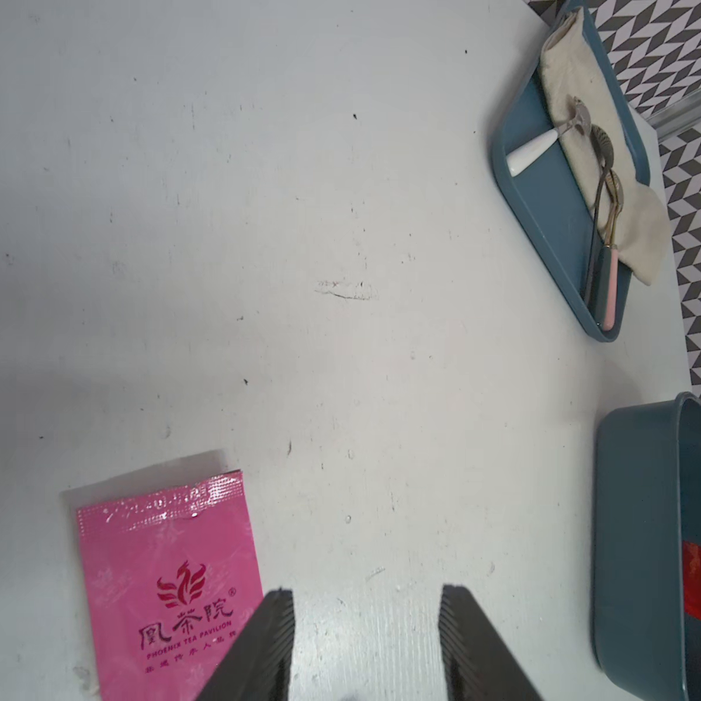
(1) Which is closer to your fingertips, the pink sachet or the deep teal plastic storage box @ x=667, y=655? Answer in a sentence.
Solution: If you compare the pink sachet and the deep teal plastic storage box @ x=667, y=655, the one nearest the gripper jaws is the pink sachet.
